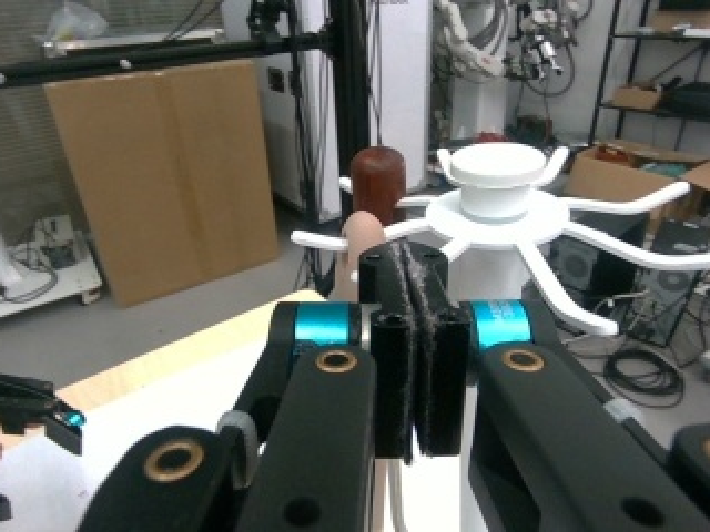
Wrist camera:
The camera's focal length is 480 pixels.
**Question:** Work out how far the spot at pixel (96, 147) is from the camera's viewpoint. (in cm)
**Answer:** approx. 171.2 cm

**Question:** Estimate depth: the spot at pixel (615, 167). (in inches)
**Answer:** approx. 95.4 in

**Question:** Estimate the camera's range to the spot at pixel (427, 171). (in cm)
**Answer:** approx. 285.3 cm

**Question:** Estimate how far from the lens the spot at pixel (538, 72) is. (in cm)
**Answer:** approx. 280.1 cm

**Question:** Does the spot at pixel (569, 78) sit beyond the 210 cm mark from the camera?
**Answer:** yes

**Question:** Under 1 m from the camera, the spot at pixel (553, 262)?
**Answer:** no

